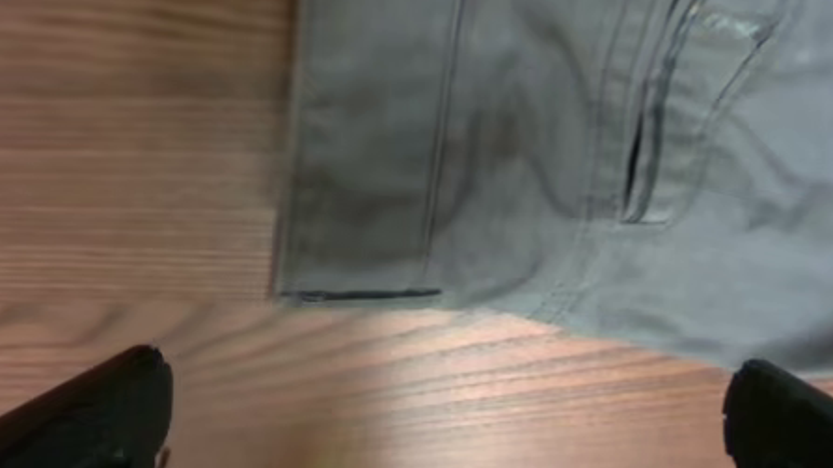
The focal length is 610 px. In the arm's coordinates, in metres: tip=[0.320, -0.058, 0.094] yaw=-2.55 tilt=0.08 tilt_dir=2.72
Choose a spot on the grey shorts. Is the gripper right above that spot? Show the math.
Grey shorts: at (668, 129)
Going straight down, the gripper lands at: (437, 110)
Error right in the image ≈ 0.071 m
Error up in the image ≈ -0.007 m
Image right, in the arm's axes = (cos(yaw), sin(yaw)) = (cos(-2.55), sin(-2.55)) = (-0.830, -0.558)
Image up, in the arm's axes = (-sin(yaw), cos(yaw)) = (0.558, -0.830)
Move = error right × image right + error up × image up = 0.071 × (-0.830, -0.558) + (-0.007) × (0.558, -0.830) = (-0.063, -0.034) m
Target = tip + move = (0.320, -0.058) + (-0.063, -0.034) = (0.257, -0.092) m
Distance to move = √((-0.063)² + (-0.034)²) = 0.072 m
Lined up (within 0.02 m)? 0.072 ≥ 0.02, so no
